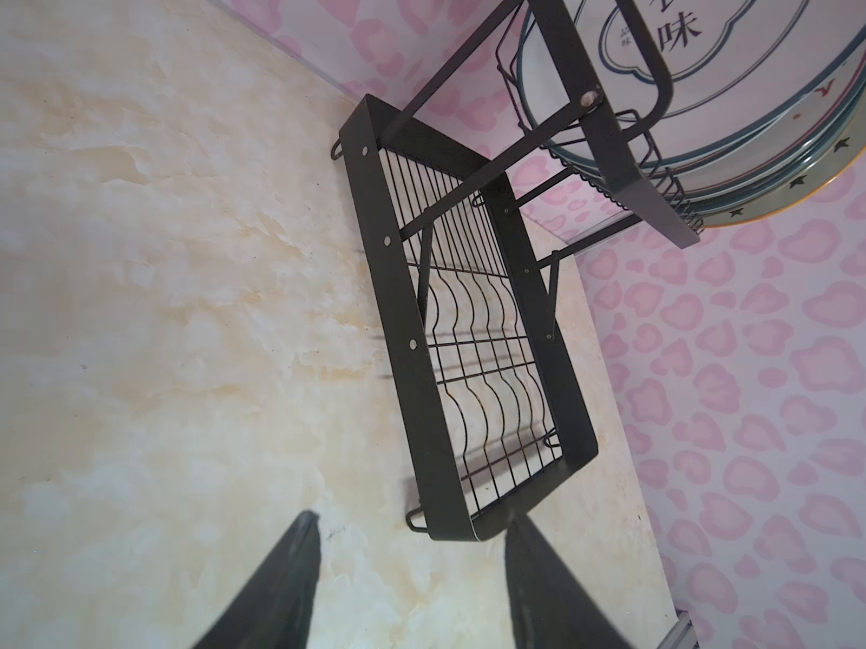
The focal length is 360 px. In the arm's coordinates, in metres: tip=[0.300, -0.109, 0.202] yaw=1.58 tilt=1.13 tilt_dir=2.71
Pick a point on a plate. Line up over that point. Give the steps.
Plate: at (746, 52)
Spot straight below the gripper: (194, 536)
Gap right in the picture ≈ 0.188 m
Gap up in the picture ≈ 0.262 m
Picture right, in the arm's axes = (cos(yaw), sin(yaw)) = (cos(1.58), sin(1.58)) = (-0.009, 1.000)
Picture up, in the arm's axes = (-sin(yaw), cos(yaw)) = (-1.000, -0.009)
Move = gap right × picture right + gap up × picture up = 0.188 × (-0.009, 1.000) + 0.262 × (-1.000, -0.009) = (-0.264, 0.186) m
Target = tip + move = (0.300, -0.109) + (-0.264, 0.186) = (0.036, 0.077) m
Length of the move = √((-0.264)² + 0.186²) = 0.323 m
Lined up before moving (within 0.02 m)? 0.323 ≥ 0.02, so no
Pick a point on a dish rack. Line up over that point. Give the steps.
Dish rack: at (501, 436)
Spot straight below the gripper: (194, 536)
Gap right in the picture ≈ 0.309 m
Gap up in the picture ≈ 0.095 m
Picture right, in the arm's axes = (cos(yaw), sin(yaw)) = (cos(1.58), sin(1.58)) = (-0.009, 1.000)
Picture up, in the arm's axes = (-sin(yaw), cos(yaw)) = (-1.000, -0.009)
Move = gap right × picture right + gap up × picture up = 0.309 × (-0.009, 1.000) + 0.095 × (-1.000, -0.009) = (-0.098, 0.308) m
Target = tip + move = (0.300, -0.109) + (-0.098, 0.308) = (0.202, 0.199) m
Length of the move = √((-0.098)² + 0.308²) = 0.323 m
Lined up before moving (within 0.02 m)? 0.323 ≥ 0.02, so no
